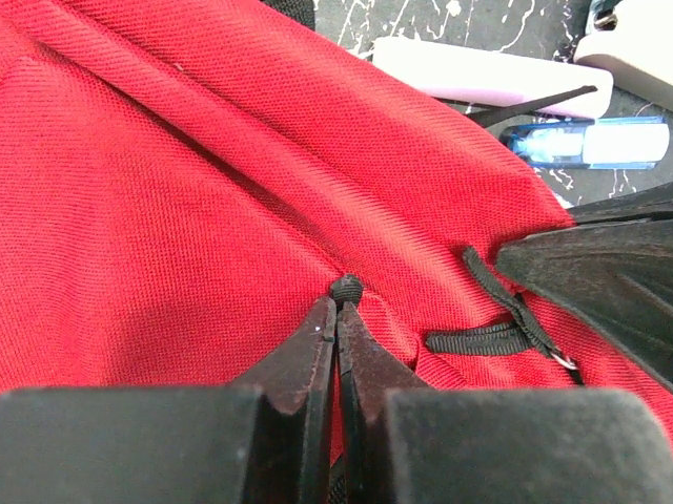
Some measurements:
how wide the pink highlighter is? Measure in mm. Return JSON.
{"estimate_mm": 24}
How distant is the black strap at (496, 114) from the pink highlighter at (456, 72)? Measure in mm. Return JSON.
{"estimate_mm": 29}
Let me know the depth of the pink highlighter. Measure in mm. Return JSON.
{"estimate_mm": 209}
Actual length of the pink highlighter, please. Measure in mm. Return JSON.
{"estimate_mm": 117}
